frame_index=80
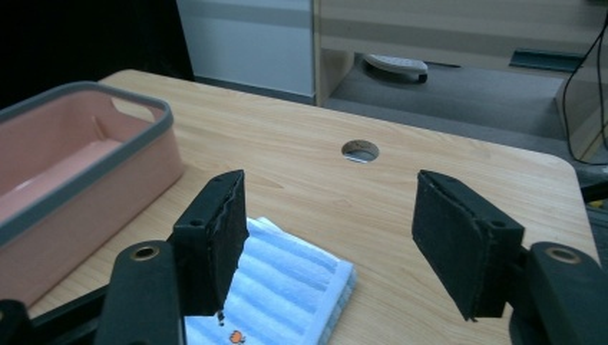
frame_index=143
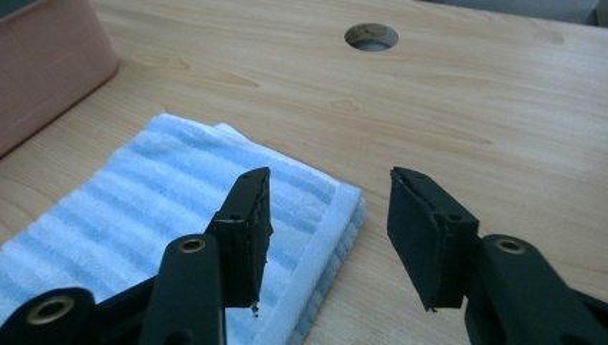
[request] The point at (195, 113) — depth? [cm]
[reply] 23.8 cm.
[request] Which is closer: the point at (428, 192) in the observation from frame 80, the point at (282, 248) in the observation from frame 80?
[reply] The point at (428, 192) in the observation from frame 80.
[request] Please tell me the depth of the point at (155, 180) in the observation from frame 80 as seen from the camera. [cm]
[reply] 35.0 cm.
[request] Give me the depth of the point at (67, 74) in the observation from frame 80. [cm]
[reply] 131.5 cm.
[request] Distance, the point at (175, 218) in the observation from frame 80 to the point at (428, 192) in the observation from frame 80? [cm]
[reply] 31.0 cm.
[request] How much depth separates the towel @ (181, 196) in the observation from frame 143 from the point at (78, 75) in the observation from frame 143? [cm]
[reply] 6.9 cm.
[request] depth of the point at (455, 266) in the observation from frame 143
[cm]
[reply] 7.2 cm.
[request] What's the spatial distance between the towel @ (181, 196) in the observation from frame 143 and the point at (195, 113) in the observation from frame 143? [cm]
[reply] 8.9 cm.
